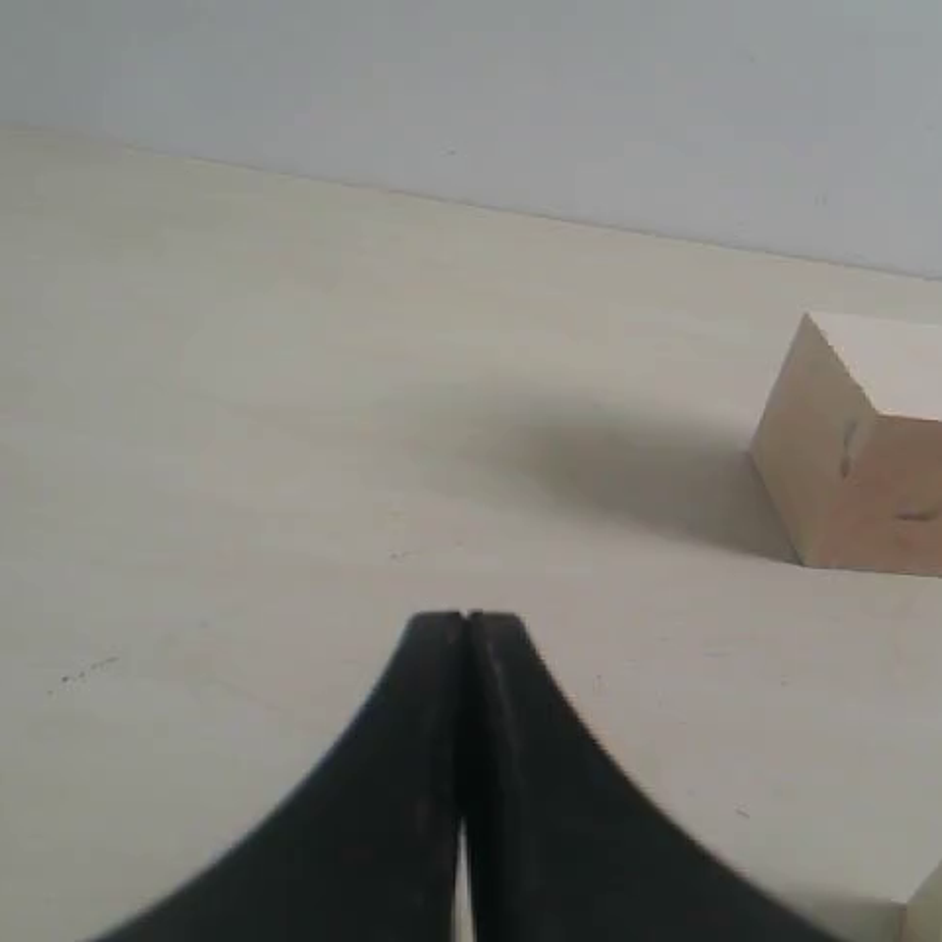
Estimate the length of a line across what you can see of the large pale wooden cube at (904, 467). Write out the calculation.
Physical span ≈ 10.8 cm
Edge pixels: (893, 574), (920, 324)
Span in pixels = √((920 - 893)² + (574 - 324)²) = 251 px
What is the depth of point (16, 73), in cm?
63.4
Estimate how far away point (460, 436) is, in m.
0.44
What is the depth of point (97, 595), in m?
0.34
